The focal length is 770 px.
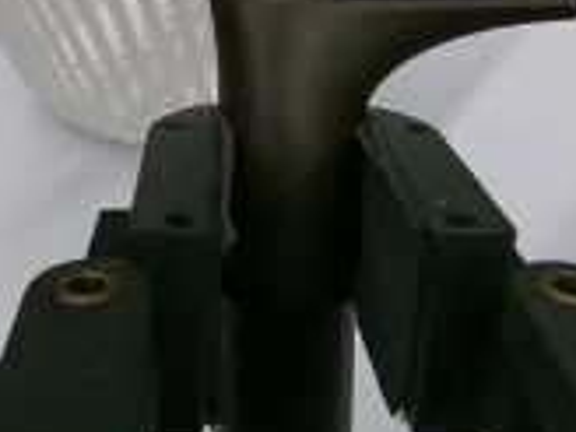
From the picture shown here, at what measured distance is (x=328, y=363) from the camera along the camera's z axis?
10.0cm

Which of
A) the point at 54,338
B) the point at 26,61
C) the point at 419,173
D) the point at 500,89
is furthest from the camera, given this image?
the point at 500,89

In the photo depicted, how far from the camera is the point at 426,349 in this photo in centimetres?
8.0

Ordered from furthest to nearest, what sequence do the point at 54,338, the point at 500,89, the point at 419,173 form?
the point at 500,89 → the point at 419,173 → the point at 54,338

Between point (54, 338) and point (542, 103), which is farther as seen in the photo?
point (542, 103)

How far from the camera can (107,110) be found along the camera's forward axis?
0.22 metres

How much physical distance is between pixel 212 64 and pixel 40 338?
0.15 meters

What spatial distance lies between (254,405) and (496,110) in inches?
6.30

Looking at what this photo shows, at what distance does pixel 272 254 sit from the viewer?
9.7 centimetres

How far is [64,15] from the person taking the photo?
0.18 m

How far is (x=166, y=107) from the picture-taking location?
21.7 centimetres

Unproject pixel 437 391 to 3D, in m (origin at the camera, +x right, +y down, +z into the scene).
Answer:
(0.015, 0.018, 0.082)

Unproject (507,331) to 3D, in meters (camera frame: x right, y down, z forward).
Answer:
(0.021, 0.011, 0.076)

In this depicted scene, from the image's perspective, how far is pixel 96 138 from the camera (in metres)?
0.24

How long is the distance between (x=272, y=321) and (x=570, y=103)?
0.546 feet

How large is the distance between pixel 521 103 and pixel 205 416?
0.18 metres

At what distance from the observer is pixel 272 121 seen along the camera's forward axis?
0.315 feet

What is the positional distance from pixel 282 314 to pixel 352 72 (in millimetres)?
32

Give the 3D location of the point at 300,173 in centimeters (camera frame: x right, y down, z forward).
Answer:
(0.1, -0.5, 9.7)

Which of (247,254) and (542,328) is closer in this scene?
(542,328)

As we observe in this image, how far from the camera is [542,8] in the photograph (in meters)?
0.09

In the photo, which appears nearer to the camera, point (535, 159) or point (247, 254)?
point (247, 254)

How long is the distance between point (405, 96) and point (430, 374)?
0.17 metres
